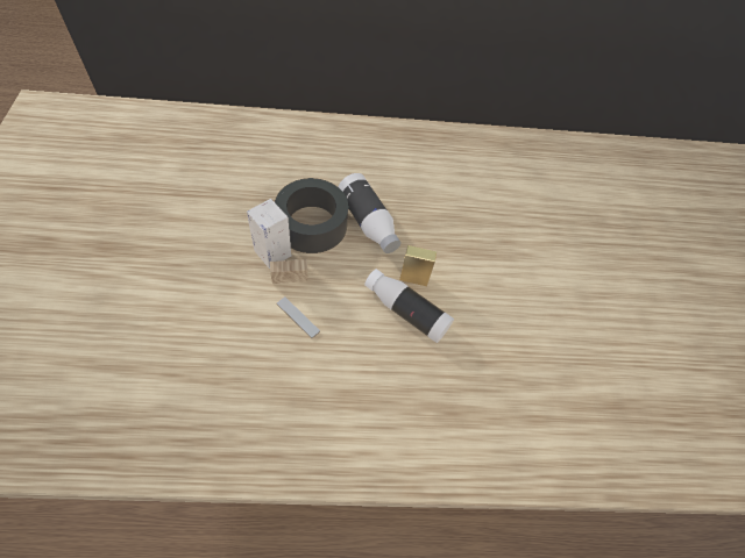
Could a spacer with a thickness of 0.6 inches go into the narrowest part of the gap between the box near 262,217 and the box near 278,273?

No.

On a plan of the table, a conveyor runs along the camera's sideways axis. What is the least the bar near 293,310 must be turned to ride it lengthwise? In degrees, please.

44 degrees.

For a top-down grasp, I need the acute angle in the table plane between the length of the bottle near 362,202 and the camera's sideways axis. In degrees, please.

62 degrees.

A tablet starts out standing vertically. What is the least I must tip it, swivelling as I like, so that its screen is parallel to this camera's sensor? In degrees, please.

57 degrees.

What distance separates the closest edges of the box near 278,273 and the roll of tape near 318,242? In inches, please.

1.3 inches.

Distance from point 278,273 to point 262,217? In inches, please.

3.4 inches.

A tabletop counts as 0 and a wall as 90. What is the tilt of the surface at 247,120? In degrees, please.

0 degrees.

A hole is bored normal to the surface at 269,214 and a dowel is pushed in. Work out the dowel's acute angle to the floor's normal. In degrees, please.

0 degrees.

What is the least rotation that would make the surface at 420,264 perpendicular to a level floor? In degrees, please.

1 degree.

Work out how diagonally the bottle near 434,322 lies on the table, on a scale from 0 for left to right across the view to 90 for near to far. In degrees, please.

38 degrees.

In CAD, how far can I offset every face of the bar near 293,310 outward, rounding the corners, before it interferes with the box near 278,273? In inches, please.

1.0 inches.

